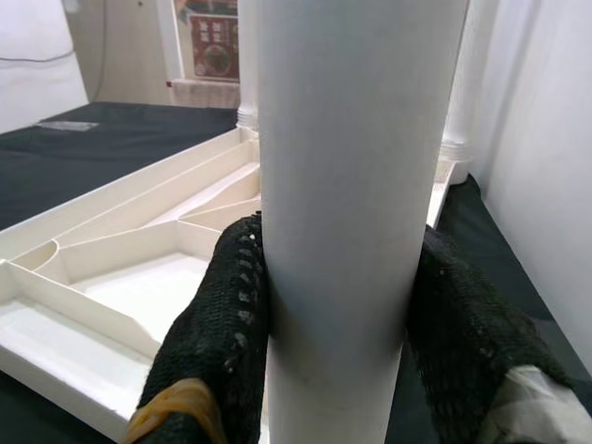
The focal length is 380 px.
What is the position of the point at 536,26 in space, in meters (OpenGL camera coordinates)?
(0.300, 0.244, -0.467)

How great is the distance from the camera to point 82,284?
0.286 m

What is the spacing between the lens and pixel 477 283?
65 mm

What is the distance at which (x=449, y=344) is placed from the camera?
6.4 centimetres

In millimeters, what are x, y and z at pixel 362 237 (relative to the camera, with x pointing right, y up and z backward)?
(11, -3, -64)

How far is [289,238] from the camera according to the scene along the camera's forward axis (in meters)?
0.068

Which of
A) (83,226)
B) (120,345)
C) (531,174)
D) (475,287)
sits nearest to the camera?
(475,287)

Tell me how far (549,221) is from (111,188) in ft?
1.494

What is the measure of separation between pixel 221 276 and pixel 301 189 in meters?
0.021

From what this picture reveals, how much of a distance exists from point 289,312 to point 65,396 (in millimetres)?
199

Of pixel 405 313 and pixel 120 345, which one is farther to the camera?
pixel 120 345

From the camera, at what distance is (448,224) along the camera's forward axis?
0.392 meters

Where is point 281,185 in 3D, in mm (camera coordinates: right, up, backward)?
(-2, 6, -66)

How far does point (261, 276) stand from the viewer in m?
0.074

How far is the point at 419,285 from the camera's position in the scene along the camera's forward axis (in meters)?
0.077

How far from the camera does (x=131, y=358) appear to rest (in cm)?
21.6

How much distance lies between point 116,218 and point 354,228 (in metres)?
0.335

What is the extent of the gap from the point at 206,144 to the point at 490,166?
0.387 m

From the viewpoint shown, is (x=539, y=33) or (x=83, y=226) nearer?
(x=83, y=226)

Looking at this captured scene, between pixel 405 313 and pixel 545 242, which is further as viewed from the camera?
pixel 545 242

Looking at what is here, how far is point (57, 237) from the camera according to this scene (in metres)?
0.302

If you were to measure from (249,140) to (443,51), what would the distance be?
48.8 cm

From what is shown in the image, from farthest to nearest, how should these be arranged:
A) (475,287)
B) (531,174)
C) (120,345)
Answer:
(531,174) > (120,345) > (475,287)
